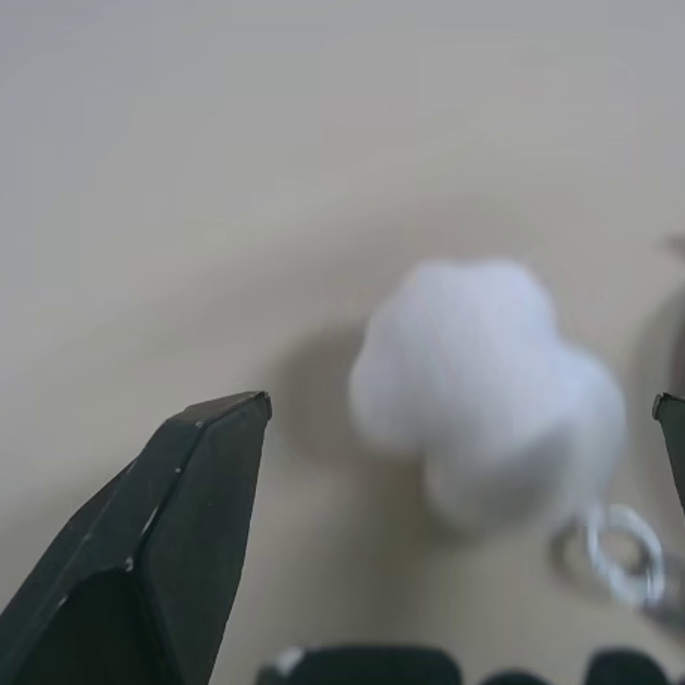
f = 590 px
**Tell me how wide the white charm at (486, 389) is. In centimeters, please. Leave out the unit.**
4.2

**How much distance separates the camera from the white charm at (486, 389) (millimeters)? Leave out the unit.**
116

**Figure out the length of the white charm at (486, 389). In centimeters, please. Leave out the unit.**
6.6

